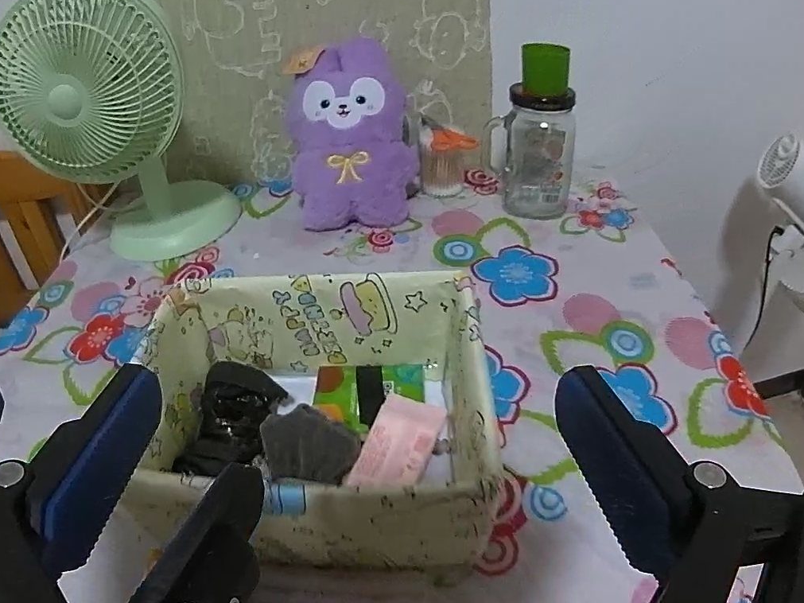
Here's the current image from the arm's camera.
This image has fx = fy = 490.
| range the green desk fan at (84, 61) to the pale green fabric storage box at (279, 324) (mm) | 285 |
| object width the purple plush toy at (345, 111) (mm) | 121 |
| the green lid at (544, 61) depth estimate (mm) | 442 |
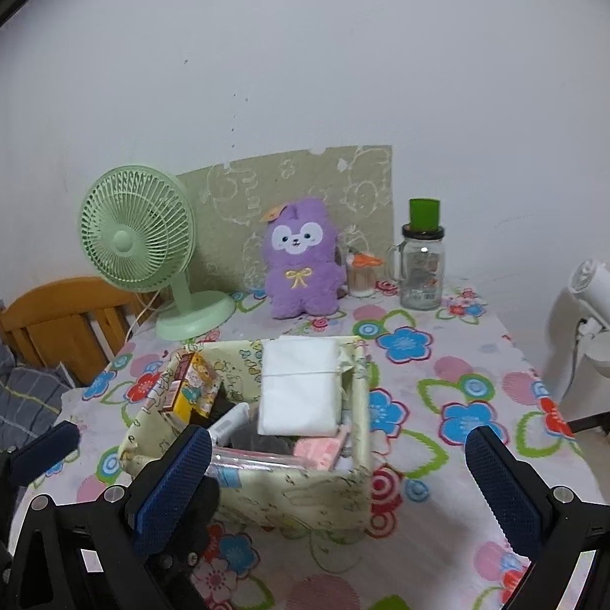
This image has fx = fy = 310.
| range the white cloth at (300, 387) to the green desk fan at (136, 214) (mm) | 343 |
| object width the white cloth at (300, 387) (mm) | 69 |
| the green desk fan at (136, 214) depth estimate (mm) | 339 |
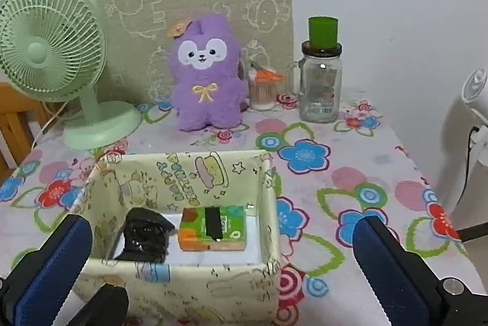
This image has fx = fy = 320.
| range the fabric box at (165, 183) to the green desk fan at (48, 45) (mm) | 278 |
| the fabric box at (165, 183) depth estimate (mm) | 357 |
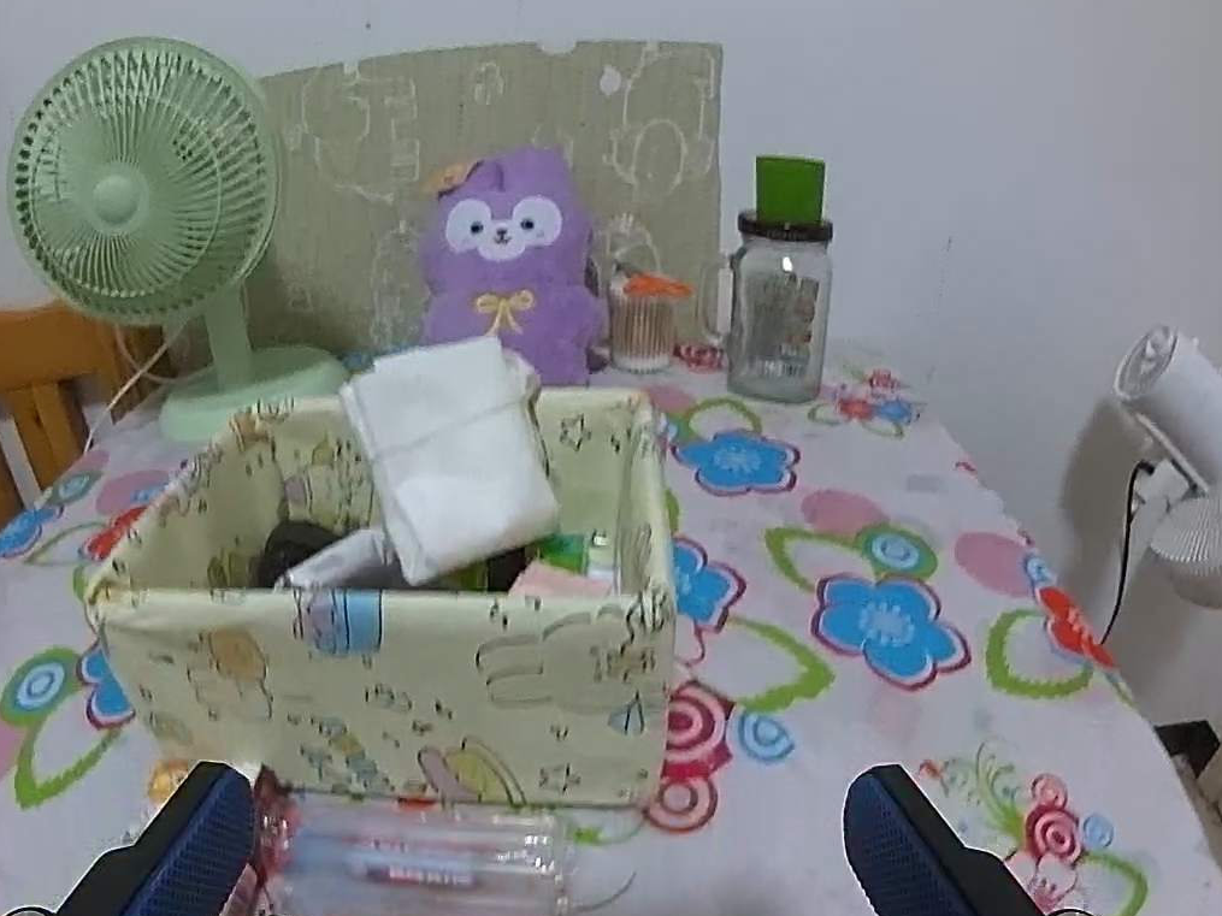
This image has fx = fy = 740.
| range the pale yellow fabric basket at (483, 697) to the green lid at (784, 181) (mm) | 432 |
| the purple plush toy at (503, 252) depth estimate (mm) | 525 |
